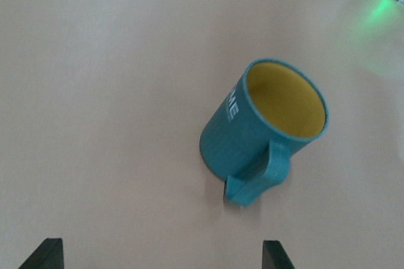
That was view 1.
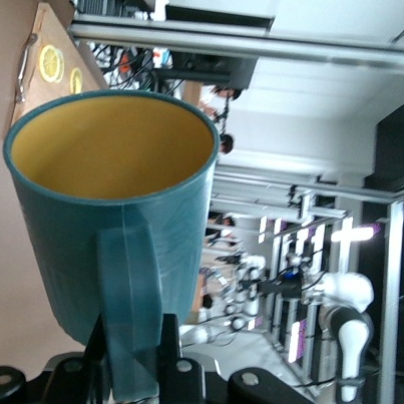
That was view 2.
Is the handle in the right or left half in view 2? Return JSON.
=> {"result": "left"}
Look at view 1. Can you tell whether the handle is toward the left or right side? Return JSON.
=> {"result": "right"}
